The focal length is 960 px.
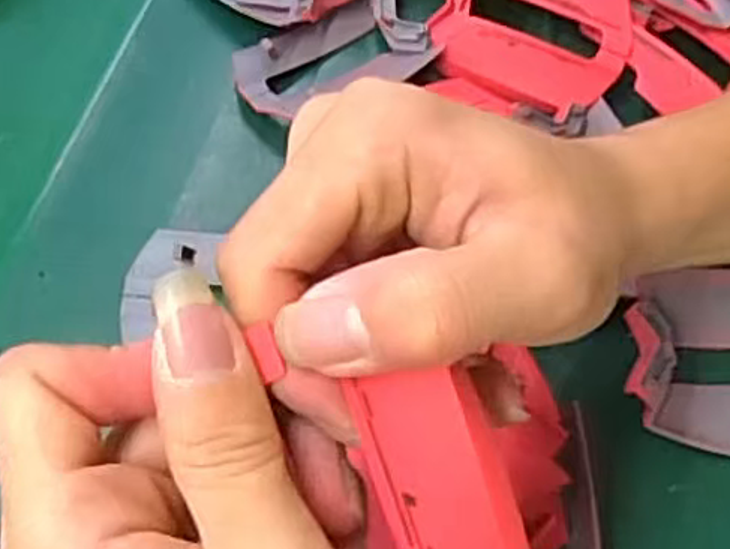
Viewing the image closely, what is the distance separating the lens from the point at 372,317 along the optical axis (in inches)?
7.39

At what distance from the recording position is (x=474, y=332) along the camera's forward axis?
18.8 cm

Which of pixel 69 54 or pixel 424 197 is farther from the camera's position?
pixel 69 54

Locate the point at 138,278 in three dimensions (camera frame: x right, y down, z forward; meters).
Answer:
(-0.079, 0.001, 0.338)

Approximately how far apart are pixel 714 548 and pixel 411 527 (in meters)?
0.153

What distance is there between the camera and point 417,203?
20.8 cm

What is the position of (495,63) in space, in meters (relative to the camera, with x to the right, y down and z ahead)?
(0.052, -0.084, 0.373)

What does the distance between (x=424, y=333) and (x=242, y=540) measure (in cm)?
5.0

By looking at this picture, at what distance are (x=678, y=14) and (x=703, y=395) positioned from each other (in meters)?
0.152

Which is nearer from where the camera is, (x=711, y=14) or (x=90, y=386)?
(x=90, y=386)

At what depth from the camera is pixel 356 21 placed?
0.389 m

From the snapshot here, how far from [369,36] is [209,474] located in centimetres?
24.7

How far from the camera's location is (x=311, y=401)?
0.659ft

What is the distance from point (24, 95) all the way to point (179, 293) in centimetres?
23.9

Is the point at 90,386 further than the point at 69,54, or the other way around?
the point at 69,54

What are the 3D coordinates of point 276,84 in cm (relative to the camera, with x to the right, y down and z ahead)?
(-3.5, -7.6, 37.4)

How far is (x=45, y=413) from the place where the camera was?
0.190m

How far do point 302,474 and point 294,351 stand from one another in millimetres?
28

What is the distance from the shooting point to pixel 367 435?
202 millimetres

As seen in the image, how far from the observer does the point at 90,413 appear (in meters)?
0.196

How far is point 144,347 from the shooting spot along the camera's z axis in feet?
0.663
